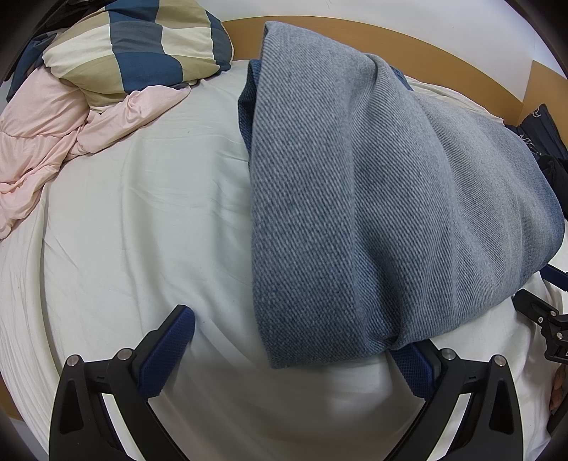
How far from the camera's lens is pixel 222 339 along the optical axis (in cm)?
9.9

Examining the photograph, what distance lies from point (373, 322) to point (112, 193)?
0.826ft

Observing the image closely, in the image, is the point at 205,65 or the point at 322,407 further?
the point at 205,65

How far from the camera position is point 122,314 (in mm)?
103

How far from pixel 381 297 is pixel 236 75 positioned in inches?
25.94

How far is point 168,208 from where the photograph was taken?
0.154 m

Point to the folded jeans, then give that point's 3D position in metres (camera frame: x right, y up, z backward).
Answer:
(373, 198), at (0.027, 0.014, -0.062)

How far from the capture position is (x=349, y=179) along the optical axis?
0.060 metres

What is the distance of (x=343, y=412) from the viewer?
0.076 m

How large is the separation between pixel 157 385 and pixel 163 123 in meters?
0.363

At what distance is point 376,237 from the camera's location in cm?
6.4

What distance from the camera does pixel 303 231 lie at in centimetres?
6.0

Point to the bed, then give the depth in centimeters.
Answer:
[141,198], 16.4 centimeters

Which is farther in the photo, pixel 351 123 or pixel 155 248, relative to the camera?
pixel 155 248

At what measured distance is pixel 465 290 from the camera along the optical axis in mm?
66

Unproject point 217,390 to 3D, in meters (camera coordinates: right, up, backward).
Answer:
(-0.032, -0.071, -0.083)

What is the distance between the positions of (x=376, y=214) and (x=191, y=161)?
19.2 cm

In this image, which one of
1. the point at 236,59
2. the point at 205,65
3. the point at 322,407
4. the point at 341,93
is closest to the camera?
the point at 341,93

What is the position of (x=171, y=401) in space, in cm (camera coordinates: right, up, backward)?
(-5.7, -8.0, -7.7)
